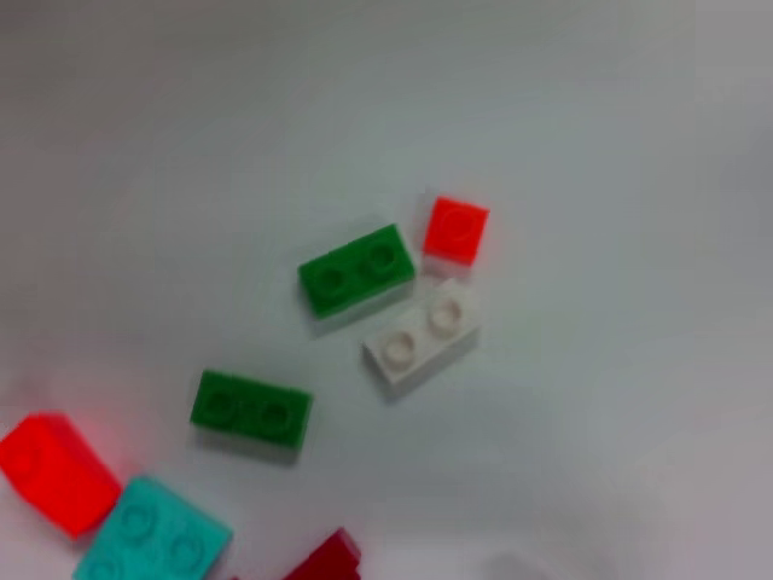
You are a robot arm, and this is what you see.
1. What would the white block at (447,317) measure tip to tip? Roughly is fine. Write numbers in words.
three centimetres
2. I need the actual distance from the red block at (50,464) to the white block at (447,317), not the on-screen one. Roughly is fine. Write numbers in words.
eleven centimetres
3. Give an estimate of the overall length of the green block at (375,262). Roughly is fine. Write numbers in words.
three centimetres
